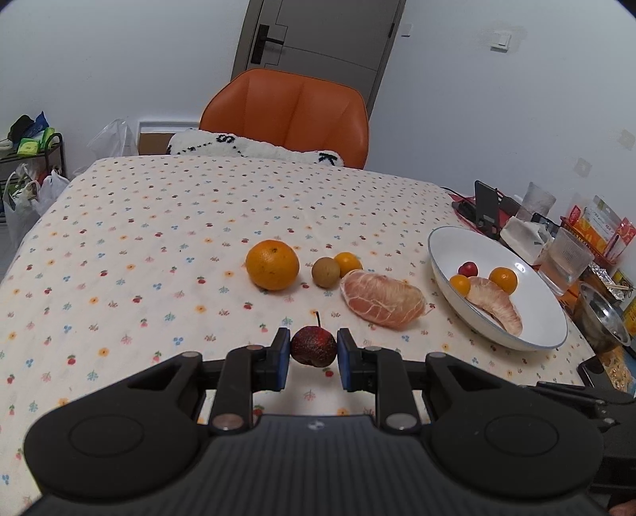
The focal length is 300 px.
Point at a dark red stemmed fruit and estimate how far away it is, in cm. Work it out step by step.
Pixel: (312, 346)
Edge pixels: (299, 329), (332, 362)
Apparent size = √((332 - 299)² + (362 - 329)²) = 47 px
True size ≈ 2.4 cm
Distance = focal length · true size / apparent size = 300 · 2.4 / 47 = 15.3 cm
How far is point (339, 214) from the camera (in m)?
0.388
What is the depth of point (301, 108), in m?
0.772
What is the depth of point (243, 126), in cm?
76.9
